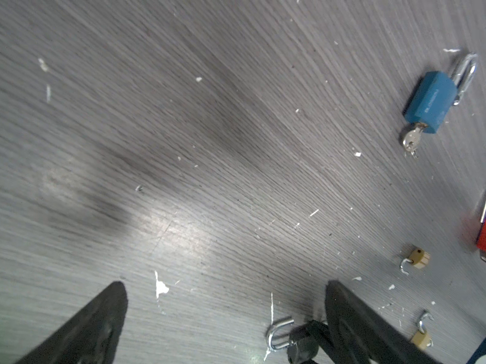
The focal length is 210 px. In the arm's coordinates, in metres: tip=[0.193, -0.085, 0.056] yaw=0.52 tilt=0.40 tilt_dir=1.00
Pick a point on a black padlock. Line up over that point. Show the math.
Black padlock: pixel (302, 346)
Going straight down, the gripper lands at: (194, 236)
Offset right in the picture ≈ 0.097 m
Offset up in the picture ≈ -0.126 m
Picture right, in the arm's axes = (cos(yaw), sin(yaw)) = (cos(0.52), sin(0.52)) = (0.868, 0.497)
Picture up, in the arm's axes = (-sin(yaw), cos(yaw)) = (-0.497, 0.868)
Move = offset right * picture right + offset up * picture up = 0.097 * (0.868, 0.497) + (-0.126) * (-0.497, 0.868) = (0.147, -0.061) m
Goal = tip + move = (0.193, -0.085) + (0.147, -0.061) = (0.340, -0.146) m
Length of the move = sqrt(0.147^2 + (-0.061)^2) = 0.159 m
Lined up before moving (within 0.02 m)? 0.159 >= 0.02, so no
